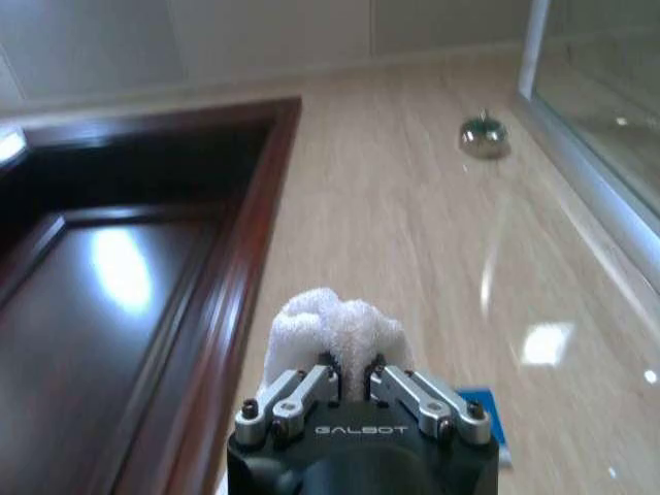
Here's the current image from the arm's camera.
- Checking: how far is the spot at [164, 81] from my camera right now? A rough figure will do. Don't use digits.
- Forty-five inches.
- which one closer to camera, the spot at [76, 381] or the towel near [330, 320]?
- The towel near [330, 320].
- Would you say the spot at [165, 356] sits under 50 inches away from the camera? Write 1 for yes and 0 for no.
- 1
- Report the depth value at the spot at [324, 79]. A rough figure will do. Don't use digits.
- Forty-one inches.
